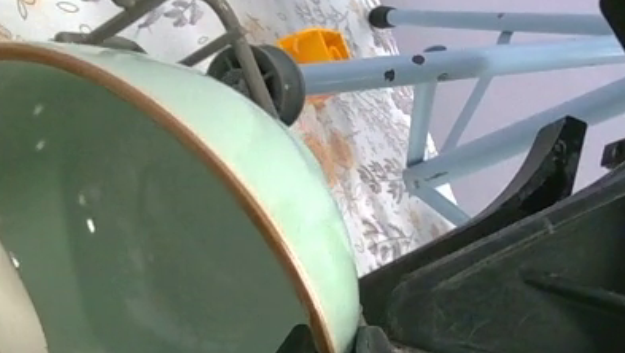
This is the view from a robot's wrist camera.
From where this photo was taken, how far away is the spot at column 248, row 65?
21.2 cm
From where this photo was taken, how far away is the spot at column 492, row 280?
15.8 cm
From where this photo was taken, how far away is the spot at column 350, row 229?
44.1 cm
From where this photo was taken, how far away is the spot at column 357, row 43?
57.4 cm
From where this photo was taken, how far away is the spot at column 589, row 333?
15.7 cm
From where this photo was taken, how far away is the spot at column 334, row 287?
12.5 cm
